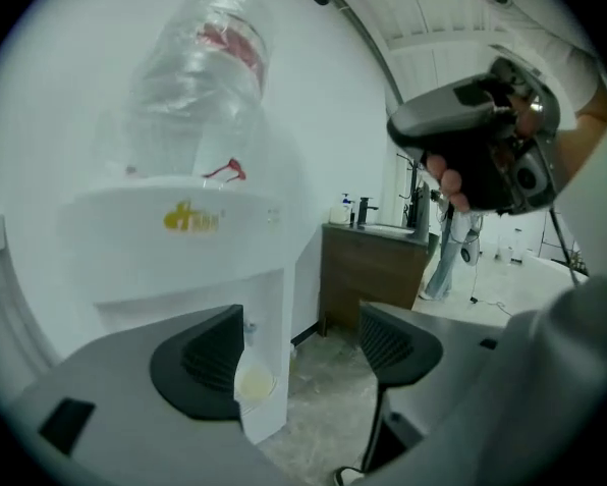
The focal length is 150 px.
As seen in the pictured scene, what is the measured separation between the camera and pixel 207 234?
0.145 m

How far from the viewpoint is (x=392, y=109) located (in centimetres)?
173.6

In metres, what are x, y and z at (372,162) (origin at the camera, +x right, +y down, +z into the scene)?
(0.582, -0.674, 1.137)

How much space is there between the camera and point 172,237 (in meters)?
0.120

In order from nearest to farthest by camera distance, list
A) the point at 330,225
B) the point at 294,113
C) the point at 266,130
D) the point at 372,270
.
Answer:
1. the point at 266,130
2. the point at 294,113
3. the point at 372,270
4. the point at 330,225

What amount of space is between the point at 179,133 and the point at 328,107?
31.43 inches

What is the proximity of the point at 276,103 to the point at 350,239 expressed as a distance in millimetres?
637

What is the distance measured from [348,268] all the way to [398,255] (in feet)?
0.800

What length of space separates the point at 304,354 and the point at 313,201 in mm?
874

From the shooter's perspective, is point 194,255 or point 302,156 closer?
point 194,255

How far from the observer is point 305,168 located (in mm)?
607

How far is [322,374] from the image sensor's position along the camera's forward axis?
0.688m

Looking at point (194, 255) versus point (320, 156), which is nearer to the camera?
point (194, 255)

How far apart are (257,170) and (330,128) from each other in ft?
1.665

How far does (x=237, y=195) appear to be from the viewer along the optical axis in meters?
0.159

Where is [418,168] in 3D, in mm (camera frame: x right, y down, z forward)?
(1176, -748, 1259)

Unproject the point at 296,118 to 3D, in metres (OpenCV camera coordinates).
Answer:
(-0.026, -0.502, 0.514)

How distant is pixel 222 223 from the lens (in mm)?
154

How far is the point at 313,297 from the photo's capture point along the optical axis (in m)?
0.860

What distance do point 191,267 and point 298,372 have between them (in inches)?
34.58

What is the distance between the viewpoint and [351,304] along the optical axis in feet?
2.471

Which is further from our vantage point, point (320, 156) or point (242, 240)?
point (320, 156)

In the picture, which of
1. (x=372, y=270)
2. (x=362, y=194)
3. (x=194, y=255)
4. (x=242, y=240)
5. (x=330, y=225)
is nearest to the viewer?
(x=194, y=255)
